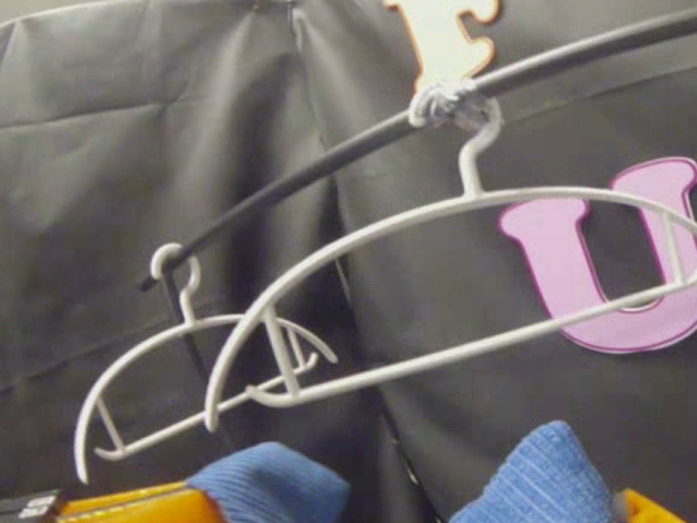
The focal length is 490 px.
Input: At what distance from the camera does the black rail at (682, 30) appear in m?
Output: ~0.210m
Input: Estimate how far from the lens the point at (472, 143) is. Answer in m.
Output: ~0.296m
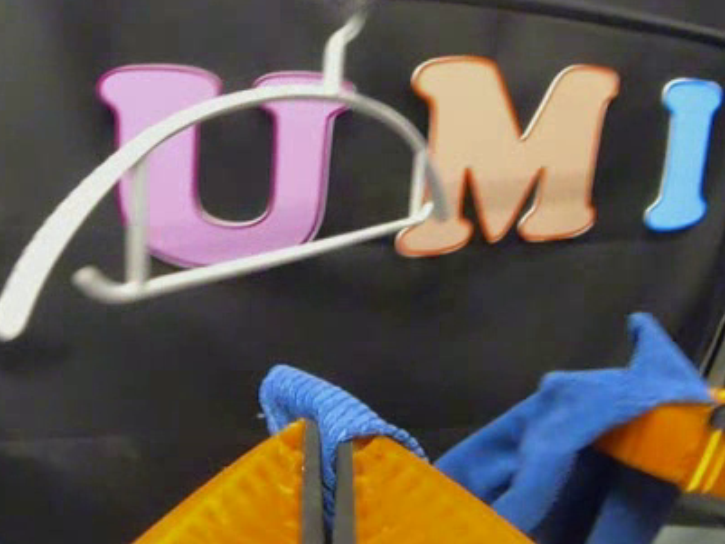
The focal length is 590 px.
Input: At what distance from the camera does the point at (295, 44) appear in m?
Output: ~0.640m
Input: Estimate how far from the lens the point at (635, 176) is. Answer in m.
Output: ~0.840m
